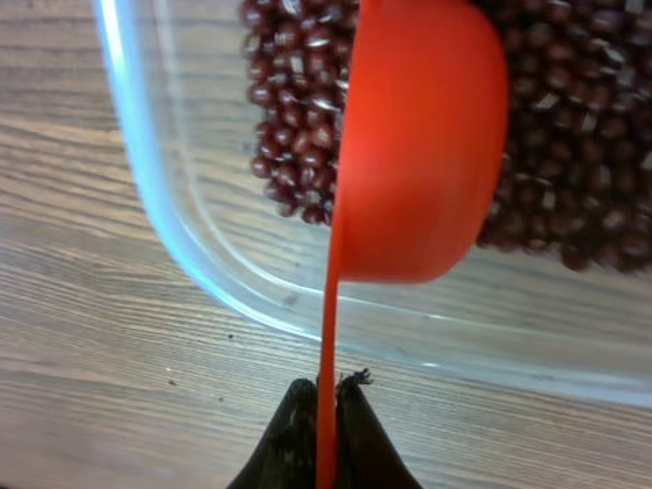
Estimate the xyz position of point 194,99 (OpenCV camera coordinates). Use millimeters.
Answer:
(-49, -55, 167)

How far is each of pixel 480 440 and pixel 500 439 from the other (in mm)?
10

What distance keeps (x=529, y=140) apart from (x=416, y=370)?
0.413 ft

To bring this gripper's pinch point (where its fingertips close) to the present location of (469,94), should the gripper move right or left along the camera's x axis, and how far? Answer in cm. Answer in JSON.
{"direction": "right", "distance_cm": 2.9}

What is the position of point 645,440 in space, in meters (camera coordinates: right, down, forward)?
(0.144, 0.089, 0.194)

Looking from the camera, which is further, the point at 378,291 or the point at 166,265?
the point at 166,265

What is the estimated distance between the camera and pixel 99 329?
0.837ft

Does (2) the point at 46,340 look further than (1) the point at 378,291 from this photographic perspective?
Yes

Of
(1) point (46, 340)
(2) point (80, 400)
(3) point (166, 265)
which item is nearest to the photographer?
(3) point (166, 265)

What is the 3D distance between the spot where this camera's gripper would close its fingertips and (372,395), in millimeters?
139

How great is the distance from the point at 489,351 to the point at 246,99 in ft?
0.475

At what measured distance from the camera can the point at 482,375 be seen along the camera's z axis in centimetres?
19.7

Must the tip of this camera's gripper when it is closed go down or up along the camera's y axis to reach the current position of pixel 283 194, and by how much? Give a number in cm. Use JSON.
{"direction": "up", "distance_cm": 4.9}

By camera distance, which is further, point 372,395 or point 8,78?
point 372,395

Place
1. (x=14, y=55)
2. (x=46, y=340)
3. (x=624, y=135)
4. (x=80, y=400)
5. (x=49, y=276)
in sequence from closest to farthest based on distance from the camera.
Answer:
(x=624, y=135), (x=14, y=55), (x=49, y=276), (x=46, y=340), (x=80, y=400)

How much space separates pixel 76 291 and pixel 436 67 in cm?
22.8

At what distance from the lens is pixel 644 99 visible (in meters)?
0.105

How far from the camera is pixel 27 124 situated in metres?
0.193

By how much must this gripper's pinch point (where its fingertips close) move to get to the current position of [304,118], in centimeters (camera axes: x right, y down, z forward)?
(-0.8, -6.9, 2.5)

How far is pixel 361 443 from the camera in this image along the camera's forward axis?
6.5cm

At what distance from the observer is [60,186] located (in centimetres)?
20.7

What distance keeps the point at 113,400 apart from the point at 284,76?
0.261 meters

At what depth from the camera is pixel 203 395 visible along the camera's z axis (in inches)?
10.33

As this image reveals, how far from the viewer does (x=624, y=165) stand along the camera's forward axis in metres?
0.111

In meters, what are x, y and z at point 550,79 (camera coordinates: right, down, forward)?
(0.058, -0.042, 0.110)

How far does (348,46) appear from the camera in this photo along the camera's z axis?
10.9 centimetres

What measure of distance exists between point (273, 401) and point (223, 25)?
0.190 m
